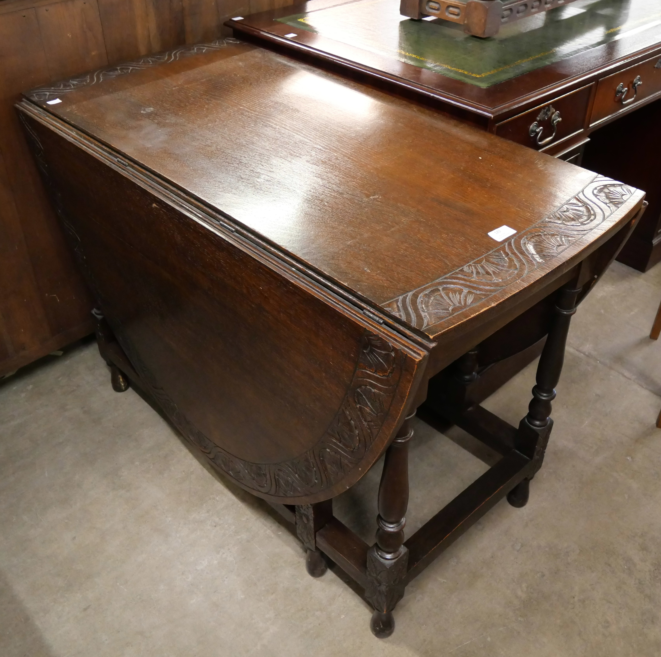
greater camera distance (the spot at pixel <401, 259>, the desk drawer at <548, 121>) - the desk drawer at <548, 121>
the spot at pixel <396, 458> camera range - 2.29m
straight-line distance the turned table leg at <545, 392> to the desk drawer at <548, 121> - 0.68m
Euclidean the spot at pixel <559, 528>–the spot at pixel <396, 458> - 0.76m
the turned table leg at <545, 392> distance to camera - 2.73m
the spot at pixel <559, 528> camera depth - 2.84m
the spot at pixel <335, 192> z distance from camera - 2.31m
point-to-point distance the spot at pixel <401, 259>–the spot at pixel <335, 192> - 0.28m
